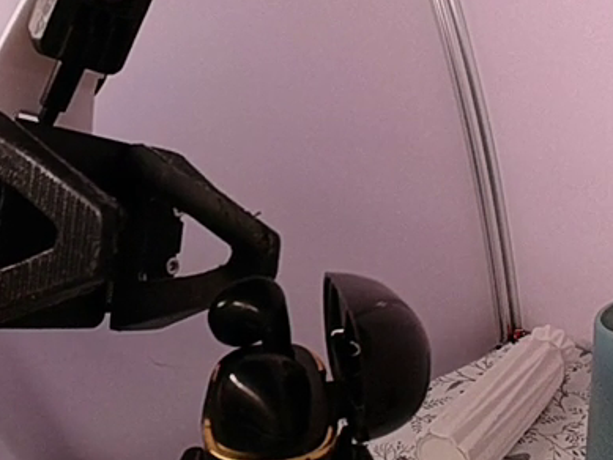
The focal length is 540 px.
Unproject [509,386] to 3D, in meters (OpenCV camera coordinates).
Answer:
(0.214, 0.166, 0.525)

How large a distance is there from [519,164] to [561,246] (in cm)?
12.9

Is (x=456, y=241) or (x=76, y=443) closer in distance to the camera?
(x=76, y=443)

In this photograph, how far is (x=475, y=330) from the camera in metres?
0.820

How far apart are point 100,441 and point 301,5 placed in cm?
65.7

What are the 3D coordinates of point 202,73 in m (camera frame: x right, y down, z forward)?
(-0.130, -0.196, 0.646)

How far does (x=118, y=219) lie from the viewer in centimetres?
10.2

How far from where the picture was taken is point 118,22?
0.556 ft

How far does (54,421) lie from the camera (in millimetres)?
648

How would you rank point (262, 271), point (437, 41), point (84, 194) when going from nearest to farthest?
point (84, 194), point (262, 271), point (437, 41)

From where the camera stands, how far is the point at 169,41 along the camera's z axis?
24.75 inches

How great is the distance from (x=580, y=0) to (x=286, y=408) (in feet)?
1.985

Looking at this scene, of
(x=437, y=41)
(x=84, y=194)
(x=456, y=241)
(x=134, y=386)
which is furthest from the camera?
(x=456, y=241)

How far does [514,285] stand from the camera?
804 mm

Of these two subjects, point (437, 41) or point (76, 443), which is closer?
point (76, 443)

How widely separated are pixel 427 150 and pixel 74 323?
2.137ft

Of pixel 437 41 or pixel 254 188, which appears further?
pixel 437 41

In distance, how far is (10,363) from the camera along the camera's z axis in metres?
0.620

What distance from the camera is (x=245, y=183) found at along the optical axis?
2.236ft

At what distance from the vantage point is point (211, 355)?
698mm

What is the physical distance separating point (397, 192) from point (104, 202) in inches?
26.33

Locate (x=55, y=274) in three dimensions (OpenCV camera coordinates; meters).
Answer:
(-0.053, 0.010, 0.105)

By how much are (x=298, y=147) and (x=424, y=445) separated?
0.399 meters
